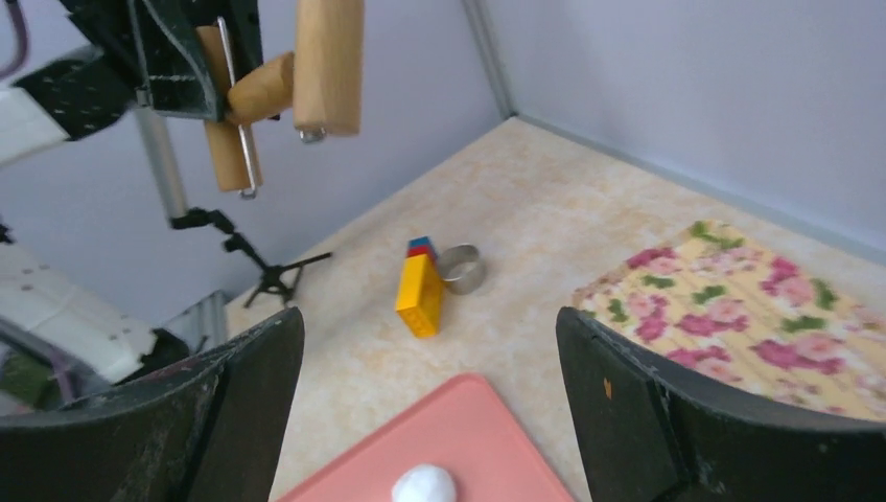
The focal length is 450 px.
For which would a laser rangefinder at the camera measure a shorter light flight time: the coloured block at [419, 295] or the pale wooden cylindrical rolling pin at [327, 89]? -> the pale wooden cylindrical rolling pin
If you set aside whichever of the coloured block at [419, 295] and the pale wooden cylindrical rolling pin is farther from the camera, is the pale wooden cylindrical rolling pin what remains? -> yes
A caption banner slides in from one edge of the photo. From which edge, bottom or top, must it come to cover the coloured block at [419, 295] before the pale wooden cylindrical rolling pin? -> bottom
Which is nearer to bumping into the top border of the picture: the pale wooden cylindrical rolling pin or the coloured block at [419, 295]? -> the pale wooden cylindrical rolling pin
